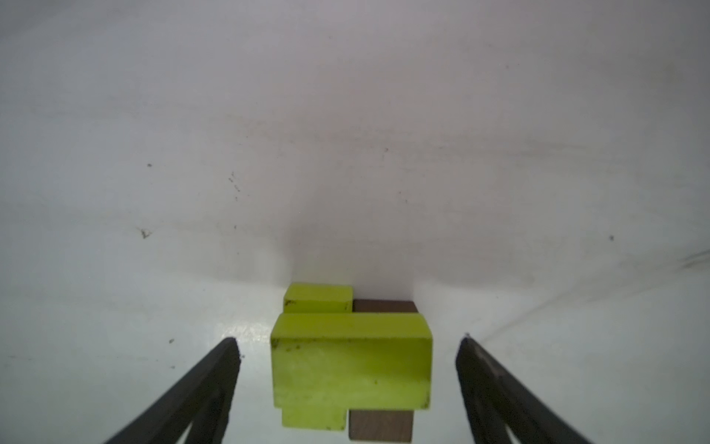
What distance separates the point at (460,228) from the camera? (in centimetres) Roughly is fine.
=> 11 centimetres.
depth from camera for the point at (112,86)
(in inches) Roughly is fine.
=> 4 inches.
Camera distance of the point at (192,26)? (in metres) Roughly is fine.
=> 0.10 metres.
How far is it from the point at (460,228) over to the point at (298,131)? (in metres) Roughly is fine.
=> 0.08 metres.
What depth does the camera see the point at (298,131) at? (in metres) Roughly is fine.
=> 0.11 metres.
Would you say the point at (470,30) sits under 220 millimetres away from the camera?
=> Yes.
